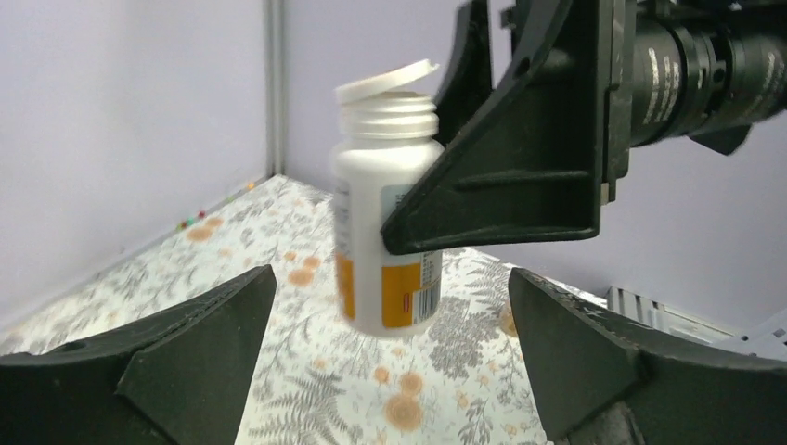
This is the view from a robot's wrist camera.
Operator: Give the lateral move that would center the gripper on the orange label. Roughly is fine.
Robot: Right by 3 millimetres
